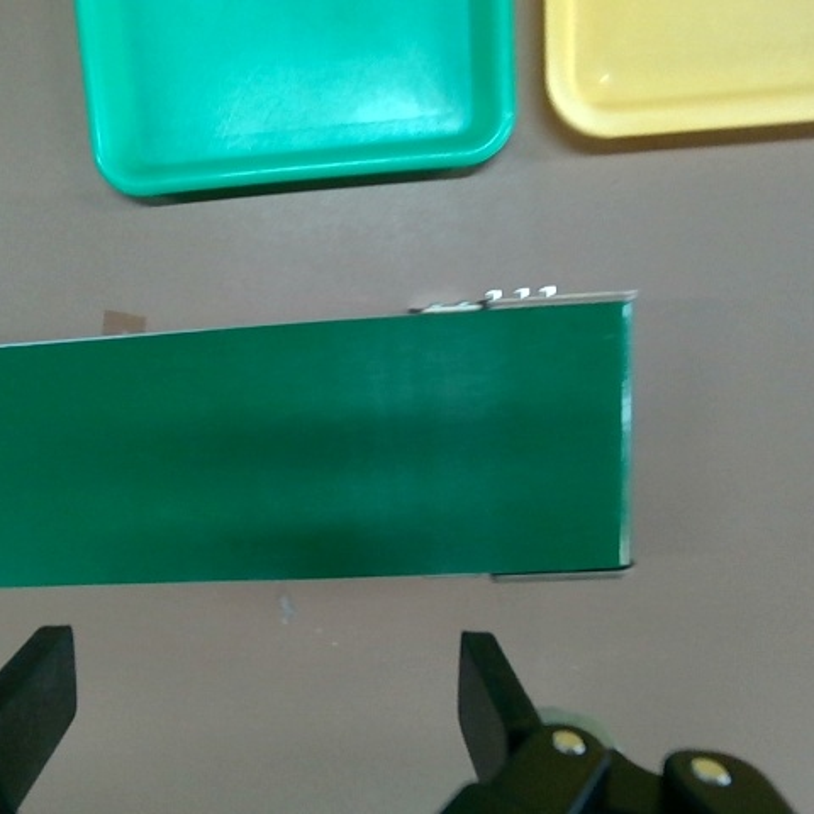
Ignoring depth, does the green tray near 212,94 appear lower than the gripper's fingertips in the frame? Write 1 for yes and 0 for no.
0.

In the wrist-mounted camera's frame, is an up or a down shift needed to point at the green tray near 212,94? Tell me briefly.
Up.

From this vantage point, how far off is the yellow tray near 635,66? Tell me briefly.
About 385 mm from the camera.

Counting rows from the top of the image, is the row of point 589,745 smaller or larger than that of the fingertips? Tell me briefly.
The row number is larger for point 589,745.

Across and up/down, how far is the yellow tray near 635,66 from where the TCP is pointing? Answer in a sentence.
Shift it 202 mm right and 235 mm up.

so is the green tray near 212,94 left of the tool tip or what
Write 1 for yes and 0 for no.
1

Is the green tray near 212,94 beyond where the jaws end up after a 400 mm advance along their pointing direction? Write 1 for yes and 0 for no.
0

